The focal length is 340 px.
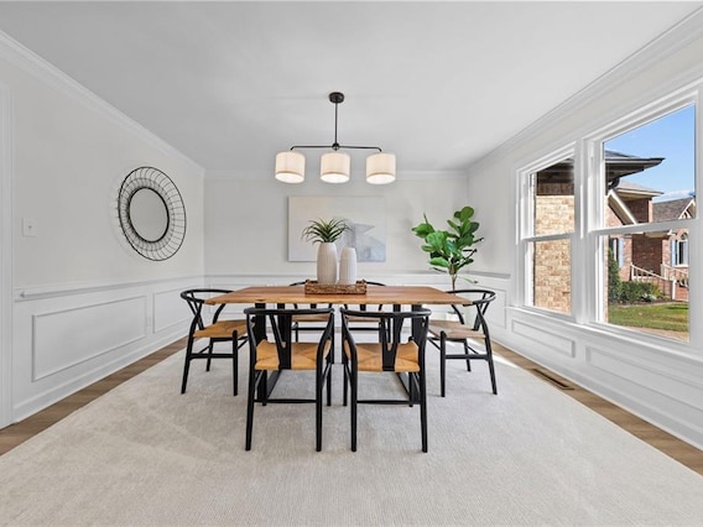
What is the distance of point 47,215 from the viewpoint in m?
2.38

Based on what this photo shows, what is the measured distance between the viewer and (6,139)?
207 cm

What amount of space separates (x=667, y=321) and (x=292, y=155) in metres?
2.91

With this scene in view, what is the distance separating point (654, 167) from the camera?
96.6 inches

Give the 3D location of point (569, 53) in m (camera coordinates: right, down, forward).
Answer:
(1.44, -1.39, 2.34)

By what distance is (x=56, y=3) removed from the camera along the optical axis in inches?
69.3

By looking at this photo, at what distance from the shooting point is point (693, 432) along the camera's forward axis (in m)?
2.07

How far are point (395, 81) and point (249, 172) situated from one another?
3253 millimetres

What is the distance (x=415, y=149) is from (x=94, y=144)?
3.38 metres

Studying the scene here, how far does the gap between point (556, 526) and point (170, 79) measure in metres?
3.50

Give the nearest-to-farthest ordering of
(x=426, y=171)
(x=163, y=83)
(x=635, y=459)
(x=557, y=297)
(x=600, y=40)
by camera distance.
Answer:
(x=635, y=459) → (x=600, y=40) → (x=163, y=83) → (x=557, y=297) → (x=426, y=171)

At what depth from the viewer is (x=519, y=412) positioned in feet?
7.85

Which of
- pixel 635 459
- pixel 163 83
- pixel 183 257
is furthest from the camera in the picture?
pixel 183 257

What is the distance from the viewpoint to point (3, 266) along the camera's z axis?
6.70 feet

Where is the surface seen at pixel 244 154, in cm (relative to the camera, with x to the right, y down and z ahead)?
(-143, -145, 443)

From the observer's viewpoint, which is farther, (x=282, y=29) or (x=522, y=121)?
(x=522, y=121)

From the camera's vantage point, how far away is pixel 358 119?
332cm

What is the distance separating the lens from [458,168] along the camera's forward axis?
5327 millimetres

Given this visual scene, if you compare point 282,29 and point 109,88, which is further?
point 109,88

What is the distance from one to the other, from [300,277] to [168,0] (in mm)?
3917

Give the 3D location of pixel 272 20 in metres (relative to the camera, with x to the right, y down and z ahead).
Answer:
(-0.46, -1.40, 1.94)

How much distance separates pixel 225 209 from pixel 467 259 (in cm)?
368

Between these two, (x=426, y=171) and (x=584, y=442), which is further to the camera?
(x=426, y=171)
